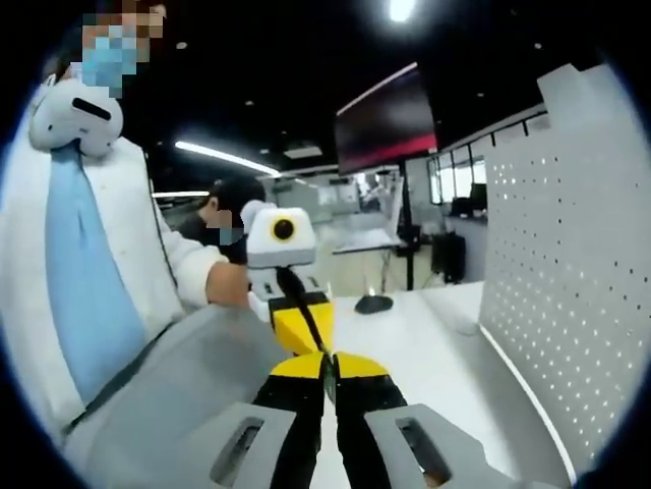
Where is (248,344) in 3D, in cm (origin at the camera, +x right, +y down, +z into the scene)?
(-13.3, 15.2, 31.5)

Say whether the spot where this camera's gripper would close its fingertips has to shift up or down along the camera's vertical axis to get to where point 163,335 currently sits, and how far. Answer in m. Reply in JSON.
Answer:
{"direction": "down", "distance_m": 0.051}

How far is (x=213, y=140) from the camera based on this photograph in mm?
3230

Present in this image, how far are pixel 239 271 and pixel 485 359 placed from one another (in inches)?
17.63

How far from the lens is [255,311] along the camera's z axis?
184mm

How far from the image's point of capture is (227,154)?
154.50 inches

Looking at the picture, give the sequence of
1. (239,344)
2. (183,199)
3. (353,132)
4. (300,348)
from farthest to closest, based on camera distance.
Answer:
(183,199) → (353,132) → (239,344) → (300,348)

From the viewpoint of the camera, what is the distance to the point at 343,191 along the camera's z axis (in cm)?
521.7

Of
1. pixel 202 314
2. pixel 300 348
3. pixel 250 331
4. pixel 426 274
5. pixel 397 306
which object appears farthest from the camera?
pixel 426 274

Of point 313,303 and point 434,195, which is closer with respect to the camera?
point 313,303

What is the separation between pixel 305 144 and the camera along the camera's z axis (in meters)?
4.33

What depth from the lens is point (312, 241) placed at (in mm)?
240

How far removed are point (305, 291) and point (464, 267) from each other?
264.0cm

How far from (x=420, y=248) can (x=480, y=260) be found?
2189mm

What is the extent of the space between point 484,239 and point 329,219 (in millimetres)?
3872

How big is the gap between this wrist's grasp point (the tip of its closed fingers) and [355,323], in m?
0.39

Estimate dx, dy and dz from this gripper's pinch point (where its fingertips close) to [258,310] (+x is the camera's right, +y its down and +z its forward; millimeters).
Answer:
(-73, -5, 51)

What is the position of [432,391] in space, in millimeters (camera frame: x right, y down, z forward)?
(161, 215, 255)

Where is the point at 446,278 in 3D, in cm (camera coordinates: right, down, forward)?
(143.6, 31.8, 236.9)

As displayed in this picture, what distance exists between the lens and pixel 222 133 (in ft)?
10.15

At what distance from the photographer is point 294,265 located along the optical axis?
241 millimetres

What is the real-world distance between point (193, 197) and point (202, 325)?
5.74m

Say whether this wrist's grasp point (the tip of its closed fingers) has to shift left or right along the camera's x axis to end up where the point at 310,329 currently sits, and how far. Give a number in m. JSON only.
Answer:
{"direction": "left", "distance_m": 0.025}

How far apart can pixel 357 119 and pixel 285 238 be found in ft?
2.79

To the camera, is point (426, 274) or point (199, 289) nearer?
point (199, 289)

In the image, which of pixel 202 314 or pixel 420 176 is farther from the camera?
pixel 420 176

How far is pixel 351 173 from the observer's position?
964 millimetres
